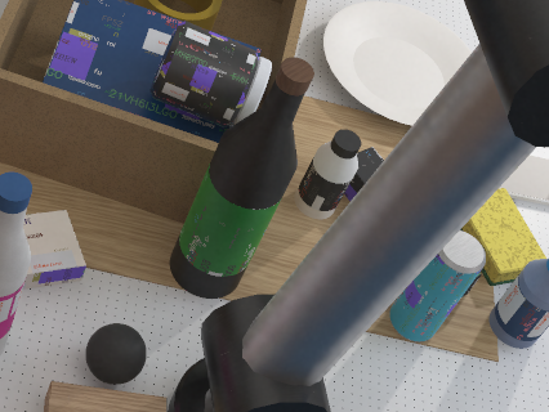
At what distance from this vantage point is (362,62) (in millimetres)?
1647

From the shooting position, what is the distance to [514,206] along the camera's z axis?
1538mm

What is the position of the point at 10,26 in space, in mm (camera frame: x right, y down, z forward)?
(-265, -181, 1344)

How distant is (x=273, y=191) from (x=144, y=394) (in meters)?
0.221

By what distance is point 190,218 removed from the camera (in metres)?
1.309

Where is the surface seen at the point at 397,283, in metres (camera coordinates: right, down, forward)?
(0.096, 0.061, 1.046)

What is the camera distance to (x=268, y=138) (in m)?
1.199

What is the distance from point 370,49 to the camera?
1666mm

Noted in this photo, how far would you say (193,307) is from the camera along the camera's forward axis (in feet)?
4.427

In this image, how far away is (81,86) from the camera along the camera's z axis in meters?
1.381

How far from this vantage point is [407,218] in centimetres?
98.9

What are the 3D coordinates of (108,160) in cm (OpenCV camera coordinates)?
(-16.7, -4.6, 135.4)

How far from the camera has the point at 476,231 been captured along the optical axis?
149.6cm
